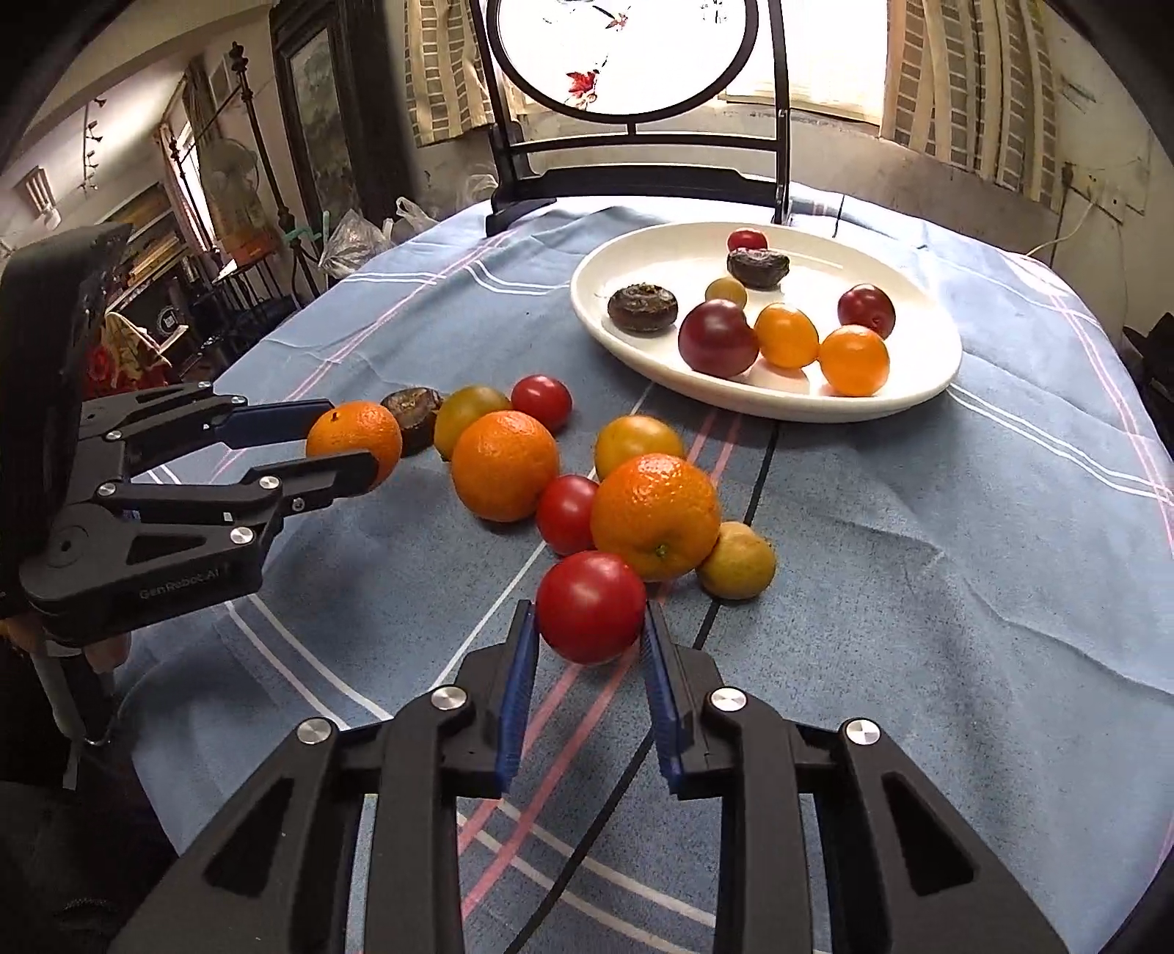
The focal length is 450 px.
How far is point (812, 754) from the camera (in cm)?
6.4
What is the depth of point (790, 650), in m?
0.14
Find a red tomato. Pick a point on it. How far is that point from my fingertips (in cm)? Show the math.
Where the fingertips would meet: at (594, 624), depth ~ 12.9 cm
Red tomato: at (591, 605), depth ~ 11.0 cm
Forward = object depth - fingertip depth = 11.0 - 12.9 = -1.9 cm
Right of the fingertips ~ -0.1 cm
Down from the fingertips ~ -1.0 cm
Total distance = sqrt(forward**2 + right**2 + down**2) = sqrt((-1.9)**2 + (-0.1)**2 + (-1.0)**2) = 2.1 cm
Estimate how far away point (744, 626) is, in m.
0.15
